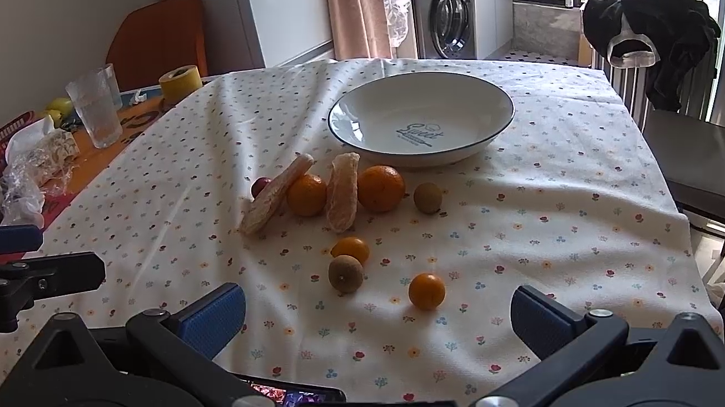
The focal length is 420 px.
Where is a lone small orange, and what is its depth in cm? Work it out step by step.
Pixel: (427, 290)
Edge pixels: (417, 308), (436, 275)
Span in pixels = √((436 − 417)² + (308 − 275)²) = 38 px
True span ≈ 2.6 cm
Distance = focal length × true span / span in pixels = 420 × 2.6 / 38 = 28.7 cm
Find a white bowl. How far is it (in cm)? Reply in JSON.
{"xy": [420, 124], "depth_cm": 48.5}
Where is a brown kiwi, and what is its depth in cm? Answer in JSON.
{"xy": [427, 197], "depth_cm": 35.5}
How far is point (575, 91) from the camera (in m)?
0.524
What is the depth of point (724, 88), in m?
0.940
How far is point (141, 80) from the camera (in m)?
1.219
